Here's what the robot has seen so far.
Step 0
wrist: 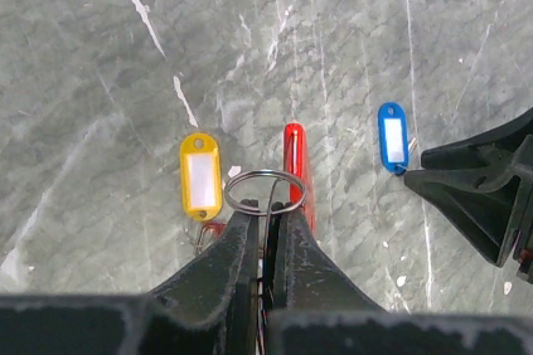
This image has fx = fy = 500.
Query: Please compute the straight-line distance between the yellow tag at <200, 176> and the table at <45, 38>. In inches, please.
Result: 4.1 in
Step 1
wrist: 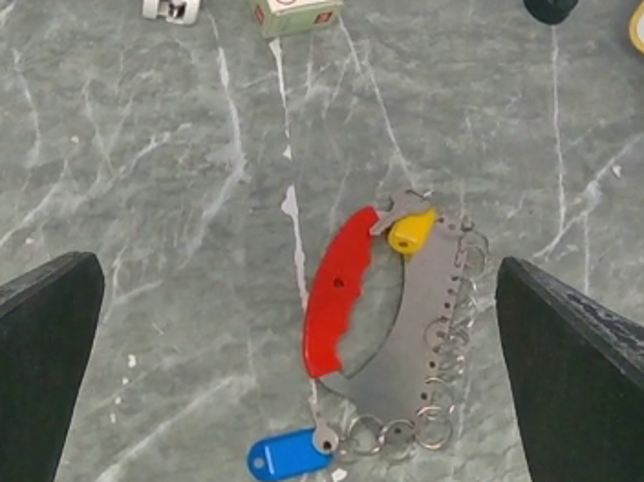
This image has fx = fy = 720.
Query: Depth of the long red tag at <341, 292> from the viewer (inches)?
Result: 17.1 in
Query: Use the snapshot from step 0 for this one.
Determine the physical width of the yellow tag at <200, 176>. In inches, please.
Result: 0.9 in
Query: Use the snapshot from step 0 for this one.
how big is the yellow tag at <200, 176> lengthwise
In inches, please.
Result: 1.9 in
